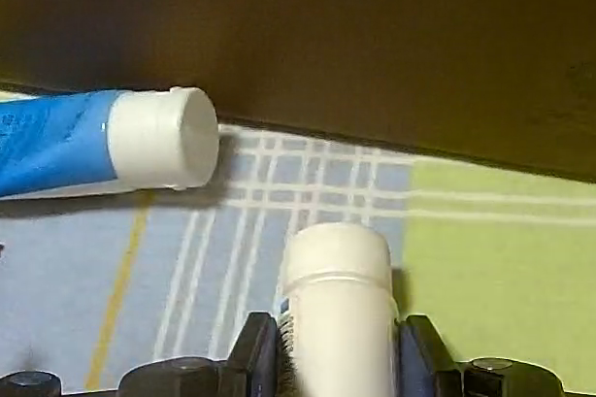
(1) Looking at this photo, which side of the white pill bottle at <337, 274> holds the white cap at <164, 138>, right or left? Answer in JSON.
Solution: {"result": "left"}
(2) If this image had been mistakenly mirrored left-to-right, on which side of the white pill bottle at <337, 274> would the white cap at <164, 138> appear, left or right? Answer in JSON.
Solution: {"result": "right"}
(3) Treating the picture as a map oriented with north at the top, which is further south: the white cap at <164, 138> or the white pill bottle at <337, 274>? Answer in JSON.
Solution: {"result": "the white pill bottle"}
